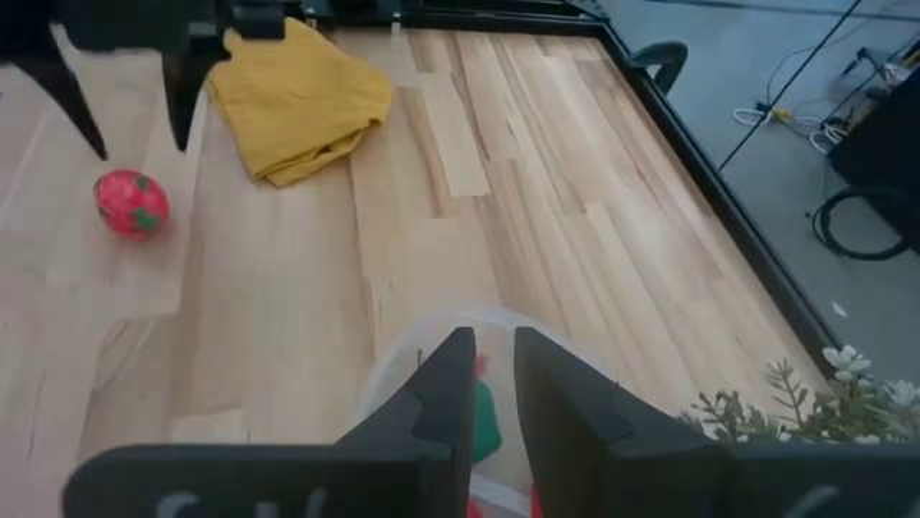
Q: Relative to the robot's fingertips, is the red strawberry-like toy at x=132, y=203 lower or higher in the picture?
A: In the picture, the red strawberry-like toy at x=132, y=203 appears higher than the robot's fingertips.
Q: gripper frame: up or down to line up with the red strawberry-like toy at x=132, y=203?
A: Move the gripper down.
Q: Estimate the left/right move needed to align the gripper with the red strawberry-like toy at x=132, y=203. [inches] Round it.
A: I'd say 10 in to the left.
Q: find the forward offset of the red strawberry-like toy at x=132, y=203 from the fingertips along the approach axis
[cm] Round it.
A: Roughly 24 cm ahead of the tips.
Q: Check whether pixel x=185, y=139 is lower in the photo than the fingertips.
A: No.
